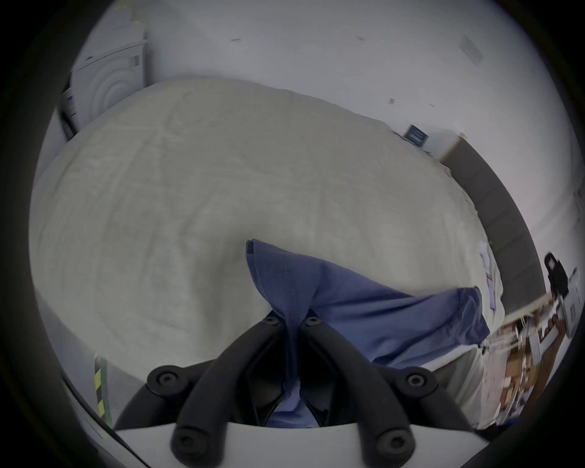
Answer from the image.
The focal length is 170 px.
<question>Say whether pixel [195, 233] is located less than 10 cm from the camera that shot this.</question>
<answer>No</answer>
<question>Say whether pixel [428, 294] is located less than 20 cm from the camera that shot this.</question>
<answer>No</answer>
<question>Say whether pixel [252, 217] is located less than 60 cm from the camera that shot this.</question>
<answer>Yes</answer>
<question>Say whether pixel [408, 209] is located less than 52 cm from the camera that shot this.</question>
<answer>Yes</answer>
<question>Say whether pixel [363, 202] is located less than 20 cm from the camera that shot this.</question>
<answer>No</answer>
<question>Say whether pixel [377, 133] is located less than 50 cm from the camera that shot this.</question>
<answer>No</answer>
